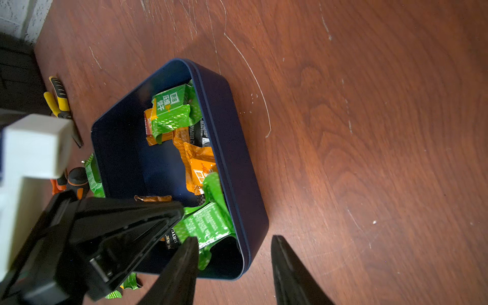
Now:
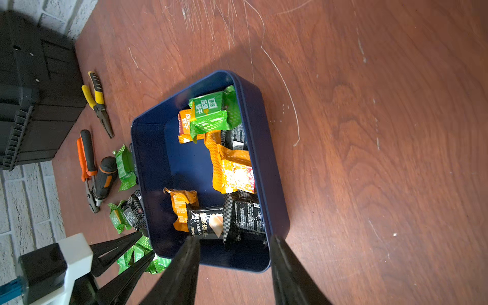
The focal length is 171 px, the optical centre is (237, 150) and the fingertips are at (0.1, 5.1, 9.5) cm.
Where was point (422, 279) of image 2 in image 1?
[405, 267]
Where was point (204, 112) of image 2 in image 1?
[166, 109]
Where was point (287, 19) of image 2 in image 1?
[248, 0]
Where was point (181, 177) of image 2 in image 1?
[154, 182]
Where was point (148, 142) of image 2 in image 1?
[113, 148]
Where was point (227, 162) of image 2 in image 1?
[196, 161]
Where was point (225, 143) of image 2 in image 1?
[194, 141]
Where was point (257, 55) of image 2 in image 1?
[221, 43]
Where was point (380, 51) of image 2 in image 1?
[345, 27]
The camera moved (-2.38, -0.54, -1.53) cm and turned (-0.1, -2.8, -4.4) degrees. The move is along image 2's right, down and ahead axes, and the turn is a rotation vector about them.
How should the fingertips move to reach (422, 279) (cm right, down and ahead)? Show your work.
In image 1: (405, 267)
Lens distortion: small
Corrected for the turn = (405, 267) rotated by (0.1, 2.8, 4.4) degrees = (412, 286)
Parallax in x = 412 - 422 = -10 px
Pixels from centre = 412 - 237 = 175 px
Depth = (focal length * move right - pixels from centre * move ahead) / parallax = (171 * (-2.38) - 175 * (-1.53)) / (-10) = (-406.98 - (-267.75)) / (-10) = -139.23 / (-10) = 13.9 cm
Right of the camera ~ 15.1 cm
Down from the camera ~ 9.8 cm
Offset = (right, down, depth) - fingertips = (15.1, 9.8, 13.9) - (0.1, 5.1, 9.5) = (15.0, 4.7, 4.4) cm
Is that point where the fingertips would close? no
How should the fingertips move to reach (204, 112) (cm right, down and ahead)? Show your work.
In image 1: (166, 109)
Lens distortion: small
Corrected for the turn = (166, 109) rotated by (0.1, 2.8, 4.4) degrees = (179, 105)
Parallax in x = 179 - 204 = -25 px
Pixels from centre = 179 - 237 = -58 px
Depth = (focal length * move right - pixels from centre * move ahead) / parallax = (171 * (-2.38) - (-58) * (-1.53)) / (-25) = (-406.98 - 88.74) / (-25) = -495.72 / (-25) = 19.8 cm
Right of the camera ~ -3.8 cm
Down from the camera ~ -4.1 cm
Offset = (right, down, depth) - fingertips = (-3.8, -4.1, 19.8) - (0.1, 5.1, 9.5) = (-3.9, -9.2, 10.3) cm
Is that point where the fingertips would close? no
